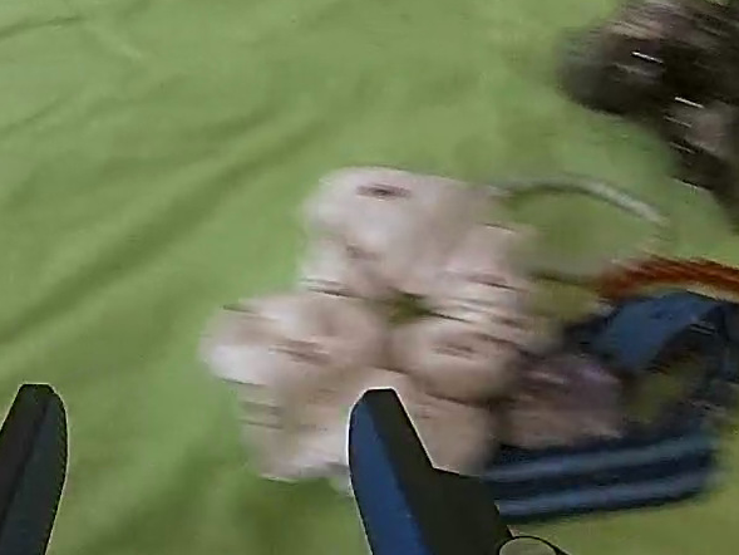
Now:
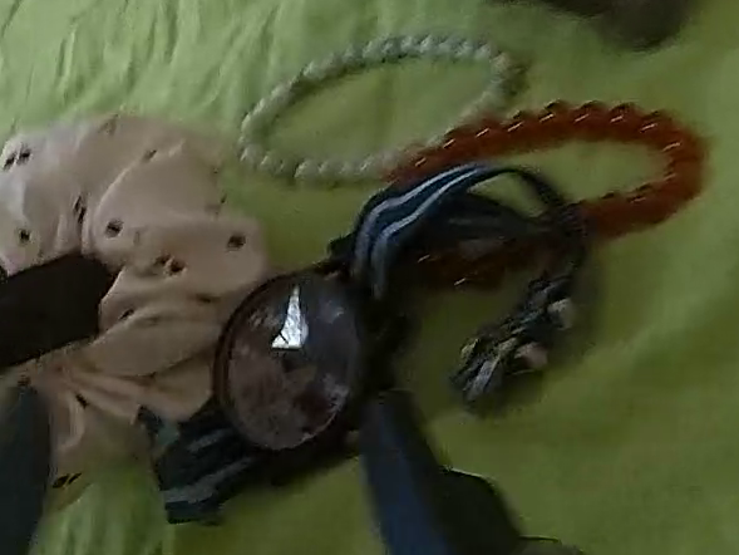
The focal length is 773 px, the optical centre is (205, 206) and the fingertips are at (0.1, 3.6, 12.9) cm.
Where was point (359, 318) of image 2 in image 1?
[620, 384]
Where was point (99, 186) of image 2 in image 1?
[458, 241]
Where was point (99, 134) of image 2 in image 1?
[450, 196]
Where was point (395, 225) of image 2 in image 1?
[671, 326]
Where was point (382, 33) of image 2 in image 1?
[565, 166]
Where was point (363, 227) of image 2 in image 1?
[616, 319]
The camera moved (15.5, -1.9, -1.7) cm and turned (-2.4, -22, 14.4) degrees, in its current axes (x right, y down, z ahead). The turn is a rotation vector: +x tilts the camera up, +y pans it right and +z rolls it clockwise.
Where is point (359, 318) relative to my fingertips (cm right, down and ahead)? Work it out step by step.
Same point in image 1: (620, 384)
Lens distortion: too large to triangulate
Estimated depth: about 14.9 cm
Right of the camera = (x - centre x) * depth / focal length = (359 - 205) * 14.9 / 773 = 3.0 cm
Down from the camera = (y - centre y) * depth / focal length = (318 - 206) * 14.9 / 773 = 2.2 cm
Offset = (right, down, depth) - fingertips = (3.0, 2.2, 14.9) - (0.1, 3.6, 12.9) = (2.9, -1.4, 2.0) cm
Would the fingertips close on that exact spot? no
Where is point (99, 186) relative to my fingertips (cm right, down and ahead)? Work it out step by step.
Same point in image 1: (458, 241)
Lens distortion: small
With the camera's turn undone = (458, 241) rotated by (2.4, 22, -14.4) degrees = (850, 90)
Parallax in x = 850 - 99 = 751 px
Pixels from centre = 850 - 205 = 645 px
Depth = (focal length * move right - pixels from centre * move ahead) / parallax = (773 * 15.5 - 645 * (-1.7)) / 751 = (11981.5 - (-1096.5)) / 751 = 13078 / 751 = 17.4 cm
Right of the camera = (x - centre x) * depth / focal length = (99 - 205) * 17.4 / 773 = -2.4 cm
Down from the camera = (y - centre y) * depth / focal length = (186 - 206) * 17.4 / 773 = -0.5 cm
Offset = (right, down, depth) - fingertips = (-2.4, -0.5, 17.4) - (0.1, 3.6, 12.9) = (-2.5, -4.1, 4.5) cm
Would the fingertips close on that exact spot? no
